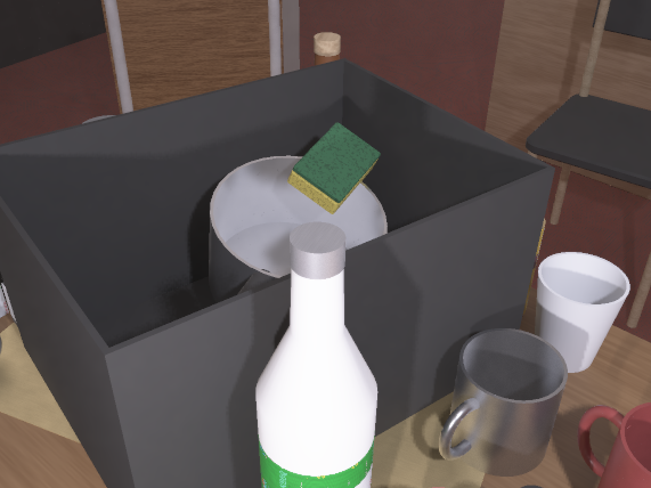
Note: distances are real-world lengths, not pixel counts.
(1) How far are the spot at (181, 260) and the spot at (98, 278) from each other? Roughly is fine. Reply in plain English.
Solution: They're about 0.09 m apart.
(2) What's the range from the camera to the spot at (409, 227)? Roughly is fine. Reply in plain English.
Solution: 0.55 m, roughly.
(3) please estimate depth for the spot at (387, 442)
Roughly is fine. Reply in plain English.
Solution: Its depth is about 0.66 m.
(4) please estimate depth for the spot at (595, 311)
Roughly is fine. Reply in plain English.
Solution: Looks like 0.67 m.
(5) Work out which of the spot at (414, 396) and the spot at (181, 260) is closer to the camera. Reply in plain English.
Solution: The spot at (414, 396) sits closer.
(6) Identify the one closer to the camera: the spot at (205, 362) or the spot at (98, 278). Reply in plain English.
Solution: The closer one is the spot at (205, 362).
(7) How far do you reckon the spot at (595, 311) is from the spot at (414, 396)? Roughly is fine. Reply in plain English.
Solution: Straight line: 0.18 m.
